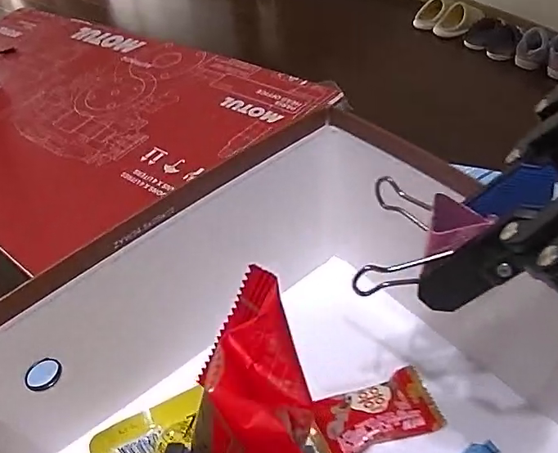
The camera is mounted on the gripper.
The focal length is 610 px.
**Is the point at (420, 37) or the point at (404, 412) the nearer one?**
The point at (404, 412)

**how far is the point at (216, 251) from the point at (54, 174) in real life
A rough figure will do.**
About 17in

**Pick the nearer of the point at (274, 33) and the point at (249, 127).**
The point at (249, 127)

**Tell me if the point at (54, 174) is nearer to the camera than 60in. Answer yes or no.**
Yes

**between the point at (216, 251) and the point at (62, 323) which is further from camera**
The point at (216, 251)

